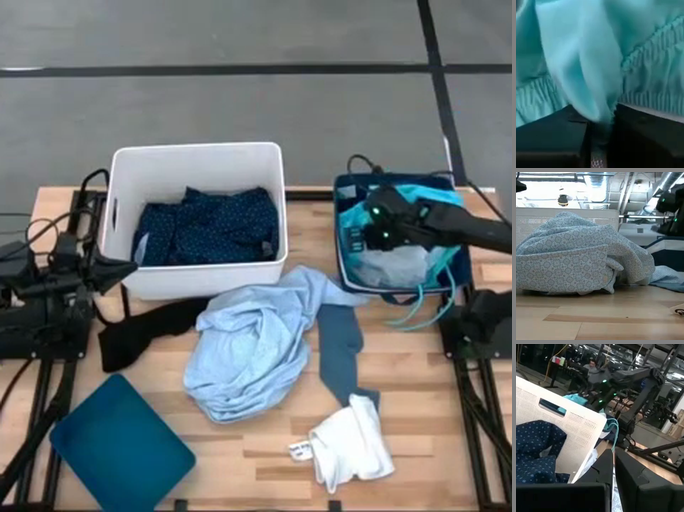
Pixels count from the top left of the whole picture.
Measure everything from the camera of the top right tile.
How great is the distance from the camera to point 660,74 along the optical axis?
10.7 centimetres

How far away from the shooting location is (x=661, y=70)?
0.11m

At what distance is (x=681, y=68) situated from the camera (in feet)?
0.35

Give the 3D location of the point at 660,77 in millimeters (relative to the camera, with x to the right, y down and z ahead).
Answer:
(29, -4, 107)

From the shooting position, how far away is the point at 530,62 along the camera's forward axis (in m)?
0.11

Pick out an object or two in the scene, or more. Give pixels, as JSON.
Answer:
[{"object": "turquoise garment", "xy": [588, 100]}, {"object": "gathered elastic hem", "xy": [677, 77]}]

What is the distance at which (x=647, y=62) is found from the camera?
105mm

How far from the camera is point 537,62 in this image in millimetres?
107

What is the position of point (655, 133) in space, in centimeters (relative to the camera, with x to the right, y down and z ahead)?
(1.5, 1.3, 6.0)

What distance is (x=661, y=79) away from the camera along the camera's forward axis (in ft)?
0.35

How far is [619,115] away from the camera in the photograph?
8.0cm
